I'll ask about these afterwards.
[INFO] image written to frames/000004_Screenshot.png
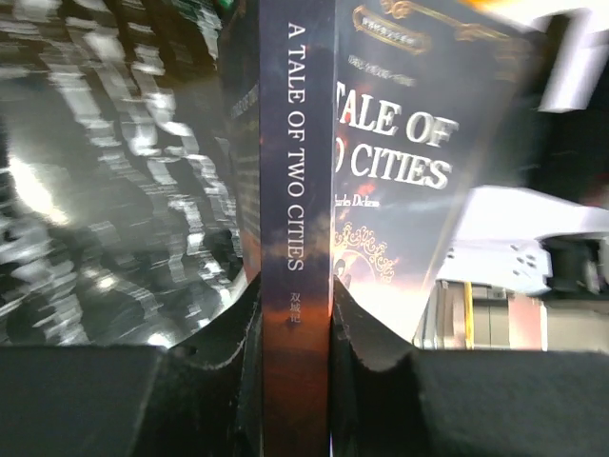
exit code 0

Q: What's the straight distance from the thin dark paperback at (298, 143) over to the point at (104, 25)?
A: About 27.0cm.
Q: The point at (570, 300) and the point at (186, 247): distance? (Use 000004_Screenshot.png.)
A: About 48.1cm.
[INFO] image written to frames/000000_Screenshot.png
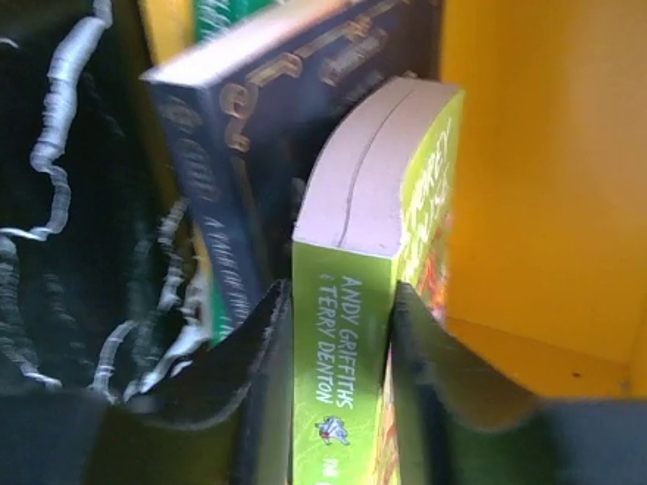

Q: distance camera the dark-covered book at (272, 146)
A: About 16.0cm.
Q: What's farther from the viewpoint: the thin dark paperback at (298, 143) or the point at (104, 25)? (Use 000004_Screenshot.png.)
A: The point at (104, 25).
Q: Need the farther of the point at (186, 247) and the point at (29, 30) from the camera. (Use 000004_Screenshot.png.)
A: The point at (186, 247).
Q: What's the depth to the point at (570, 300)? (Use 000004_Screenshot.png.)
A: About 47.7cm.
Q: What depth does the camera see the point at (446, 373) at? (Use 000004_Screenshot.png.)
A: About 3.3cm.
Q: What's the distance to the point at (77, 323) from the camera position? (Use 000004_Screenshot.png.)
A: About 24.8cm.
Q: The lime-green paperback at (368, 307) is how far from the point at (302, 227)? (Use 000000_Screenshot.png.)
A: About 2.4cm.
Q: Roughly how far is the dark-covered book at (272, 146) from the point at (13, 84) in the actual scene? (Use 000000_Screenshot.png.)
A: About 6.9cm.
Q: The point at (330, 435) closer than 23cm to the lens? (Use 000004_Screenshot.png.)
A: Yes.
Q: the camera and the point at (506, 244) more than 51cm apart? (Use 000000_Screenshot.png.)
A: No.
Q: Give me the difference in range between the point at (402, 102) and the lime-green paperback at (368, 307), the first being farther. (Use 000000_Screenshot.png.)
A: About 3.7cm.
